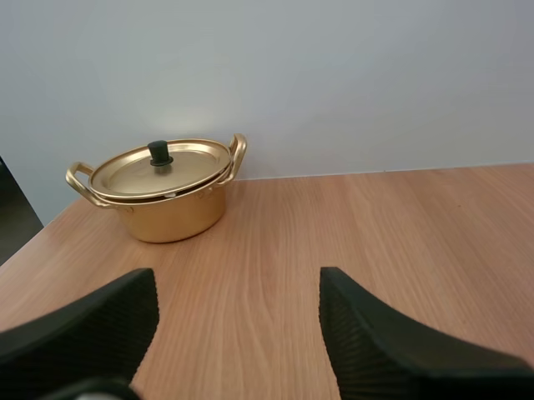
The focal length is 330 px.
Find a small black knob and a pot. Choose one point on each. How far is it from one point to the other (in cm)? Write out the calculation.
Small black knob: at (158, 147), depth ≈ 38.2 cm
Pot: at (163, 187), depth ≈ 34.5 cm
Offset across the image ≈ 5.1 cm
Depth offset = 38.2 - 34.5 = 3.7 cm
Total distance = sqrt(offset across the image^2 + depth offset^2) = sqrt(5.1^2 + 3.7^2) = 6.3 cm
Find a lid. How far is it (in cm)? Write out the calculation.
Position in the image: (160, 168)
Edge pixels: (89, 184), (229, 152)
Apparent span = sqrt((229 - 89)^2 + (184 - 152)^2) = 144 px
True span ≈ 16.6 cm
Distance from the camera = focal length * true span / apparent span = 330 * 16.6 / 144 = 38.0 cm
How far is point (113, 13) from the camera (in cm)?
39.7
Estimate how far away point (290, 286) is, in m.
0.305
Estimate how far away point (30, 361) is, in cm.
6.4
